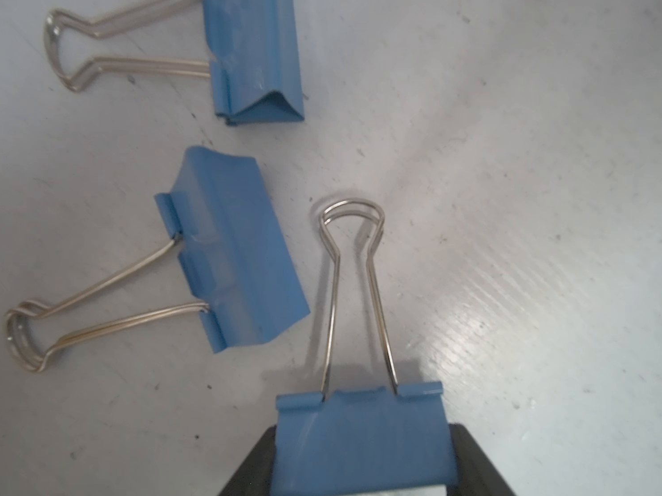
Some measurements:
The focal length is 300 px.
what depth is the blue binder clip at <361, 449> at 3.3 inches.
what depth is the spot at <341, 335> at 3.8 inches.
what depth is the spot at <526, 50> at 3.6 inches.
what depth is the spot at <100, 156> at 4.0 inches.
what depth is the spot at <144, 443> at 4.1 inches.
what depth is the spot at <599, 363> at 3.6 inches.
